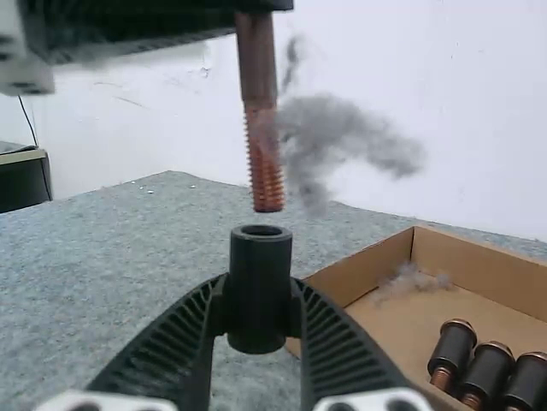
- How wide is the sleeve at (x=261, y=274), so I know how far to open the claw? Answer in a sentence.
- The width of the sleeve at (x=261, y=274) is 0.020 meters.
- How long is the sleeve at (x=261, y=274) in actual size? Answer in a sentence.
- The span of the sleeve at (x=261, y=274) along its longest direction is 0.039 meters.
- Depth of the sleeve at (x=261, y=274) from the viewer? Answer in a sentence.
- The distance from the camera to the sleeve at (x=261, y=274) is 0.112 meters.
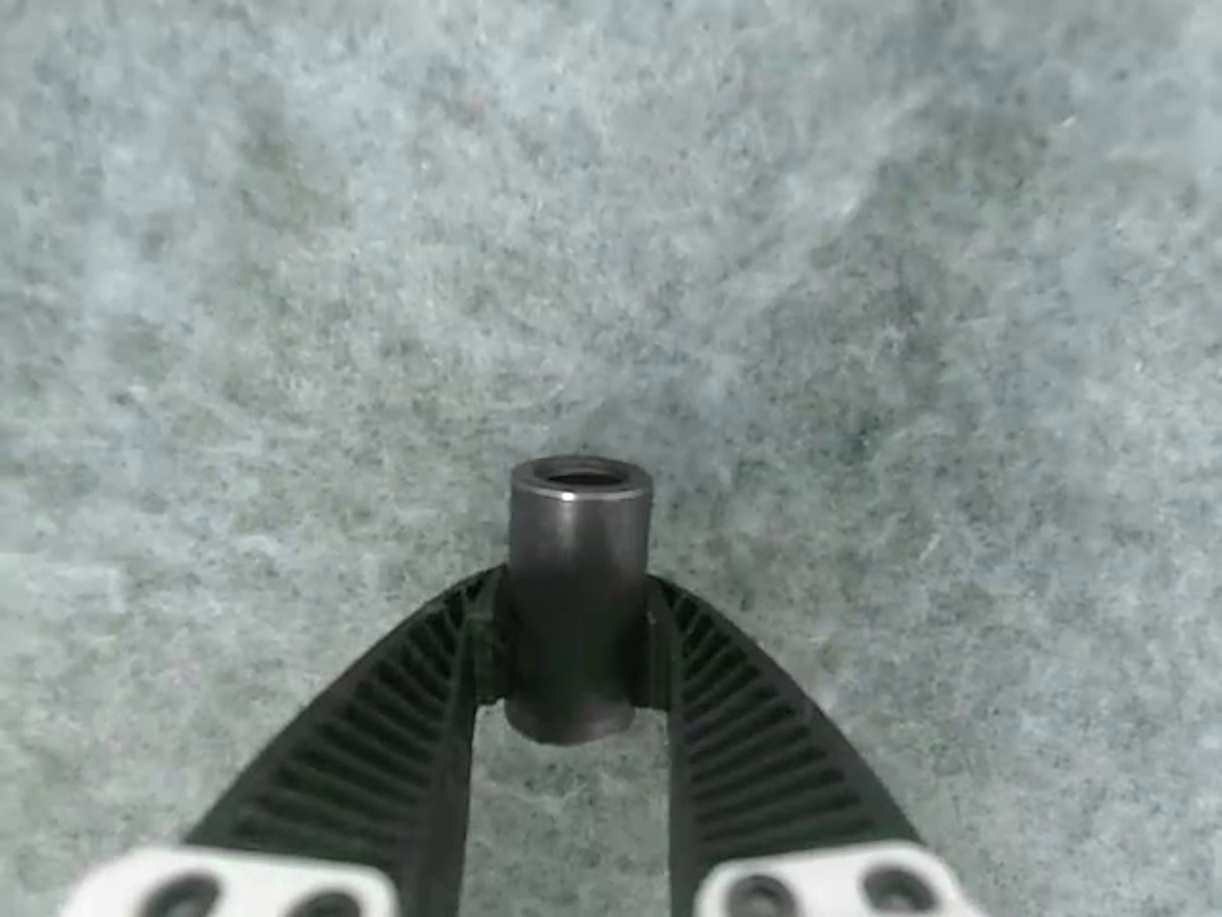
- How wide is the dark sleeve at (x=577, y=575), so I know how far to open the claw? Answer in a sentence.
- The width of the dark sleeve at (x=577, y=575) is 0.018 meters.
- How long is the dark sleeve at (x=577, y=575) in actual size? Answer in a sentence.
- The span of the dark sleeve at (x=577, y=575) along its longest direction is 0.041 meters.
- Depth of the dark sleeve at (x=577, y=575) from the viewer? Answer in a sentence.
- The distance from the camera to the dark sleeve at (x=577, y=575) is 0.112 meters.
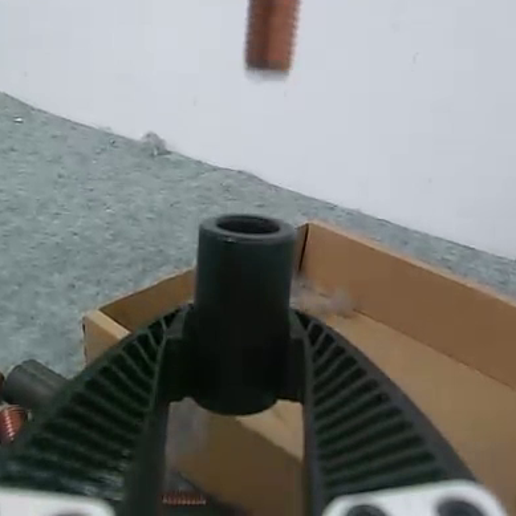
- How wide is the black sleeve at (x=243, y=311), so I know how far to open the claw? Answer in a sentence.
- The width of the black sleeve at (x=243, y=311) is 0.019 meters.
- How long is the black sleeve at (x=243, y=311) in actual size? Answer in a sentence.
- The span of the black sleeve at (x=243, y=311) along its longest direction is 0.038 meters.
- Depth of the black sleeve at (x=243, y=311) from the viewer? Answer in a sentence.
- The distance from the camera to the black sleeve at (x=243, y=311) is 0.107 meters.
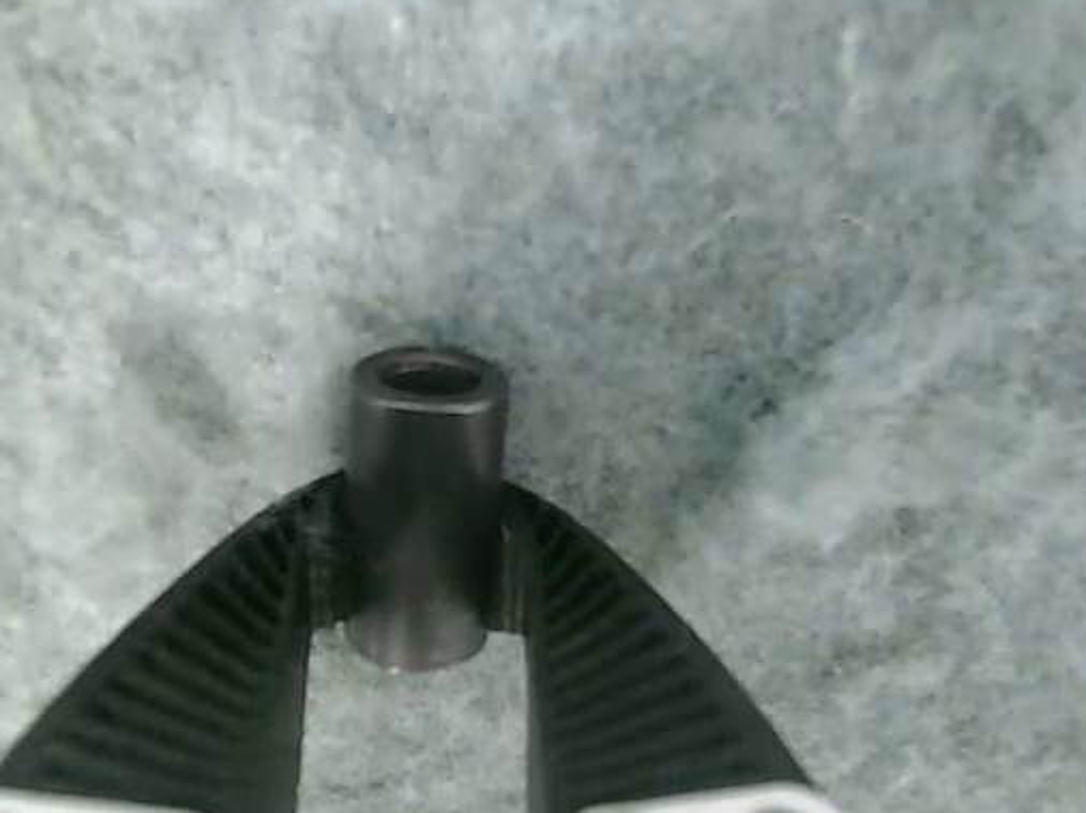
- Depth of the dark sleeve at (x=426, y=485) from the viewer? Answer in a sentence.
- The distance from the camera to the dark sleeve at (x=426, y=485) is 0.104 meters.
